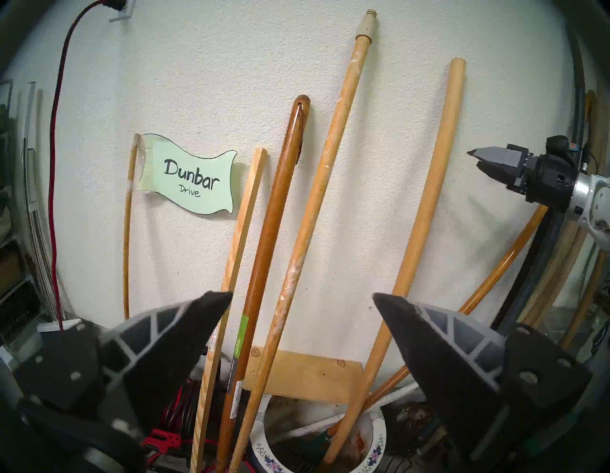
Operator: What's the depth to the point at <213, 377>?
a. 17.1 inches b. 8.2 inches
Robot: a
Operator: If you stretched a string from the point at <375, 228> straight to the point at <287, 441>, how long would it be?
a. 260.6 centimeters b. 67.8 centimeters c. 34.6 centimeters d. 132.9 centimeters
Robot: b
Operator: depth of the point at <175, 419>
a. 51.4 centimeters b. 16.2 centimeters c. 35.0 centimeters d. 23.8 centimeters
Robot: a
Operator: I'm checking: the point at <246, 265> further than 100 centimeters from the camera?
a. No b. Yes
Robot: a
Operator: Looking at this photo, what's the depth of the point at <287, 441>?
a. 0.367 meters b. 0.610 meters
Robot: b
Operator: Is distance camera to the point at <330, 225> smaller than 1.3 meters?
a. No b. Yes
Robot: b
